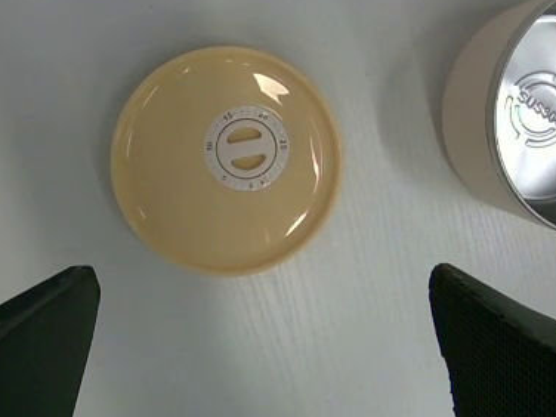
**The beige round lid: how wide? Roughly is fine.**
Side to side, the width of the beige round lid is about 11 centimetres.

